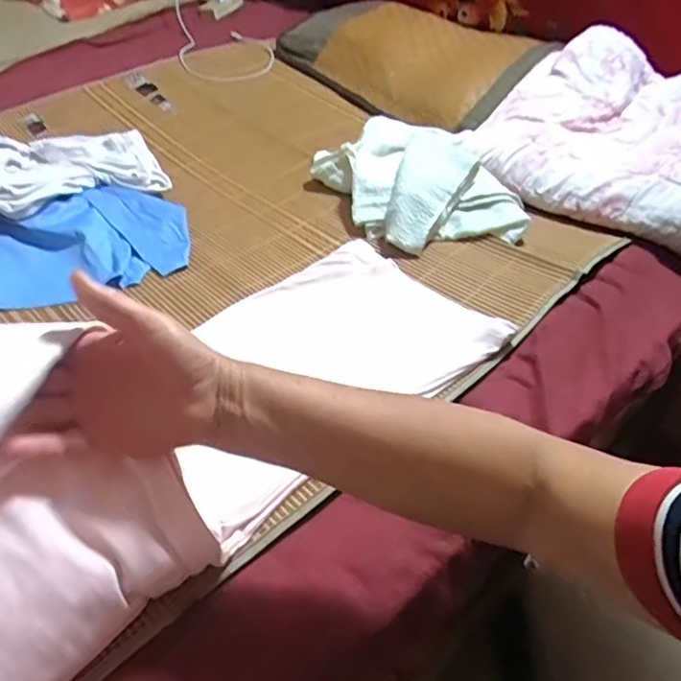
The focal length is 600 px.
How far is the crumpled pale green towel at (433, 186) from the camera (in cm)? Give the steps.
Opposite edges: (313, 157), (528, 225)
True size ≈ 32.3 cm
Size in pixels = √((528 - 313)² + (225 - 157)²) = 225 px
Distance from the camera = focal length × true size / size in pixels = 600 × 32.3 / 225 = 86.1 cm
